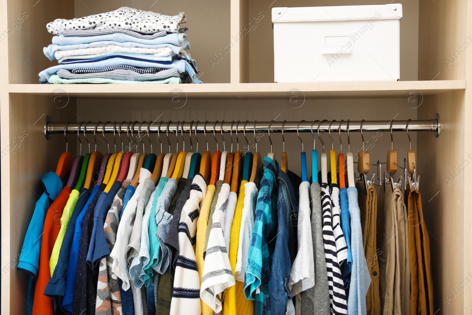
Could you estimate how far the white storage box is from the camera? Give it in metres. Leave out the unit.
1.18
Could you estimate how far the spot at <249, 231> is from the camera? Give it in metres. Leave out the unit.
1.17
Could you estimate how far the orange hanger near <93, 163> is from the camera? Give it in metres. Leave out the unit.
1.34
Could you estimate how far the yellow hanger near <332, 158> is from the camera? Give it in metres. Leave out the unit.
1.27
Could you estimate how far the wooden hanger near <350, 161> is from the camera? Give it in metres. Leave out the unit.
1.26
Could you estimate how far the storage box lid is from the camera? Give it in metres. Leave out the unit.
1.17
